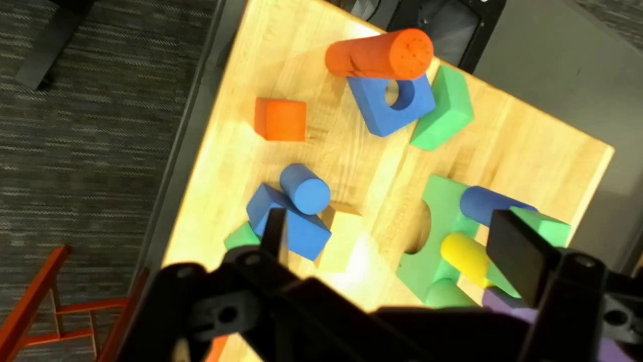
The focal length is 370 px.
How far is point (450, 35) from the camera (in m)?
1.02
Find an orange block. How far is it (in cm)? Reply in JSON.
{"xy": [280, 113], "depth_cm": 33.8}
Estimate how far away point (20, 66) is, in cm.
116.1
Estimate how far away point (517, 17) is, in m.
1.25
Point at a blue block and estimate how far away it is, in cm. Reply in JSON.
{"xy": [387, 117], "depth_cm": 41.5}
